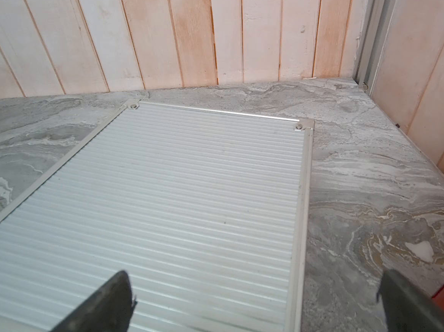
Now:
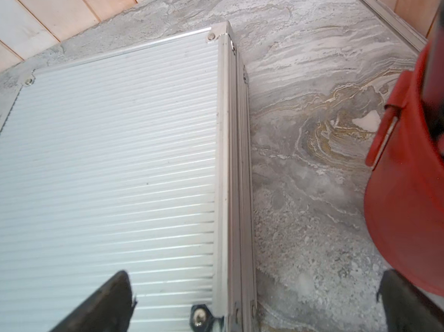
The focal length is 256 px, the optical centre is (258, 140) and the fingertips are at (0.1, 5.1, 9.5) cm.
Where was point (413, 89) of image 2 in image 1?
out of view
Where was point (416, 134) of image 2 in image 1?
out of view
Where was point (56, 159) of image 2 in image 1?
[141, 173]
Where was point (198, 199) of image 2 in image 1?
[274, 253]
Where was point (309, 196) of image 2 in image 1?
[358, 304]
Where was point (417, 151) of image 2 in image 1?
out of view
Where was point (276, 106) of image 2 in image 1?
[331, 204]
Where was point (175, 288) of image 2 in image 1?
out of view
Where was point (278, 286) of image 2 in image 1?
out of view
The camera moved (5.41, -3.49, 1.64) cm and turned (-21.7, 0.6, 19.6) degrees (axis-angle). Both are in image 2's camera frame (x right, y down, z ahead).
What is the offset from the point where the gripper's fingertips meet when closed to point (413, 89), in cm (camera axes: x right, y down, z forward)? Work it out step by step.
Same point in image 1: out of view, so can't triangulate
Depth ~ 9.0 cm
Right of the camera = (x - centre x) * depth / focal length = (413 - 258) * 9.0 / 256 = 5.4 cm
Down from the camera = (y - centre y) * depth / focal length = (89 - 140) * 9.0 / 256 = -1.8 cm
From the fingertips = (right, down, depth) - fingertips = (5.4, -1.8, 9.0) - (0.1, 5.1, 9.5) = (5.3, -6.9, -0.5) cm
Would closing now pinch that exact spot? no
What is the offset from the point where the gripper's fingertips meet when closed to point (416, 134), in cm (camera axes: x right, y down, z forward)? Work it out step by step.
Same point in image 1: out of view, so can't triangulate
Depth ~ 8.6 cm
Right of the camera = (x - centre x) * depth / focal length = (416 - 258) * 8.6 / 256 = 5.3 cm
Down from the camera = (y - centre y) * depth / focal length = (134 - 140) * 8.6 / 256 = -0.2 cm
From the fingertips = (right, down, depth) - fingertips = (5.3, -0.2, 8.6) - (0.1, 5.1, 9.5) = (5.2, -5.3, -0.9) cm
Would closing now pinch that exact spot? no
